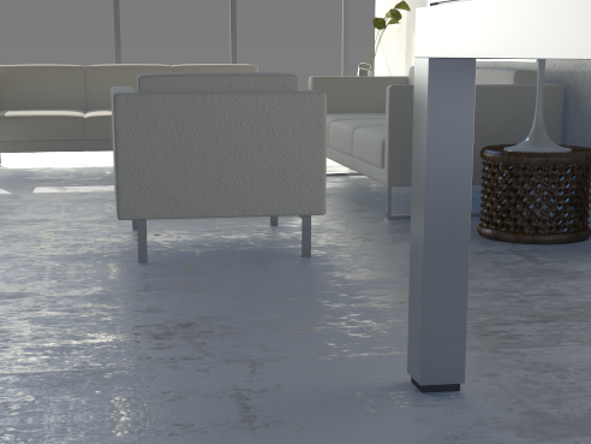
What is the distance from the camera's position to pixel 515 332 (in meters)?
2.83

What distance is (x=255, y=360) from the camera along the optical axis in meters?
2.57

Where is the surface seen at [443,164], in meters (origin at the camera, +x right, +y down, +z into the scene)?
(0.31, -0.12, 2.24)

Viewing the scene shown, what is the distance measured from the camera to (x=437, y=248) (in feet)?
7.42

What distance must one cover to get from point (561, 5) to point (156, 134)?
7.60 feet

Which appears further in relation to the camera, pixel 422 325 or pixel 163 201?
pixel 163 201

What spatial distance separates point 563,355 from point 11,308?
157 cm

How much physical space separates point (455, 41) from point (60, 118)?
467cm

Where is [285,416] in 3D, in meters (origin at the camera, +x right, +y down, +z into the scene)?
(-0.02, 0.40, 2.16)

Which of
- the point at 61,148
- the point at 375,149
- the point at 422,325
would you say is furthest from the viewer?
the point at 61,148

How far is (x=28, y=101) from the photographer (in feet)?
22.6

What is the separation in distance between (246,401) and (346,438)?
0.30 m

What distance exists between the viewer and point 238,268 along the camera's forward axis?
3675mm

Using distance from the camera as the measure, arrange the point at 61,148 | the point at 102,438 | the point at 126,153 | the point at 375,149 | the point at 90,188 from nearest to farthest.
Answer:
the point at 102,438 → the point at 126,153 → the point at 375,149 → the point at 90,188 → the point at 61,148

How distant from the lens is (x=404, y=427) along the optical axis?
2096 millimetres

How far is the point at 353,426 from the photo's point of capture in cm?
210

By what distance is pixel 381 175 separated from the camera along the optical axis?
15.8ft

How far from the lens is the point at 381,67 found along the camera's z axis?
802 centimetres

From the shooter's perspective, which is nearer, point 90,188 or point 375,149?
point 375,149

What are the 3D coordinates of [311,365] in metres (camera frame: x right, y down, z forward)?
(0.04, 0.34, 2.53)

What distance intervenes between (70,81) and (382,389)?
504 cm

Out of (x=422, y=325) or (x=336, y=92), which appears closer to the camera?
(x=422, y=325)

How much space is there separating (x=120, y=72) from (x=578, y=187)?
3.69 m
